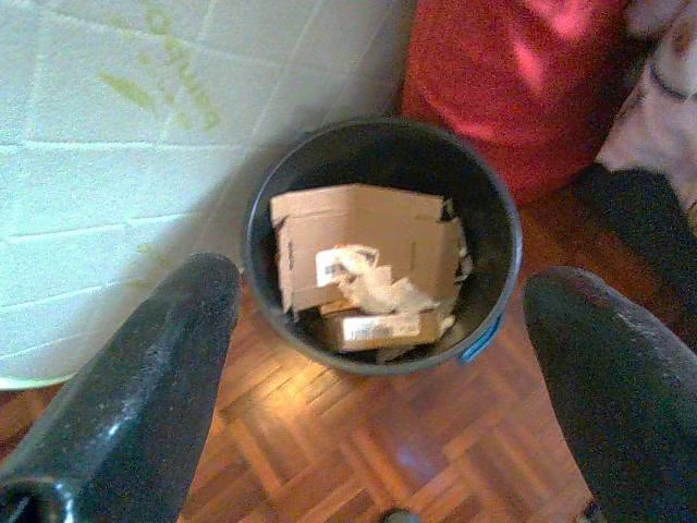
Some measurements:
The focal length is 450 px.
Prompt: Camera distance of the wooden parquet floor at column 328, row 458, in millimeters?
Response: roughly 682 mm

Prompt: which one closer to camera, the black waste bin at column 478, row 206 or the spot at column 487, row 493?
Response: the black waste bin at column 478, row 206

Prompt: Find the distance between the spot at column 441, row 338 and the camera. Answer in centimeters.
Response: roughly 53.3 cm

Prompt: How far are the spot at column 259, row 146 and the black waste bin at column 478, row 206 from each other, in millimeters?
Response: roughly 279 mm

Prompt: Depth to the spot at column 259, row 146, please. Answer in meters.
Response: roughly 0.535 m

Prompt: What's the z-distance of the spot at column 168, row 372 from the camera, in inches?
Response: roughly 2.5 in

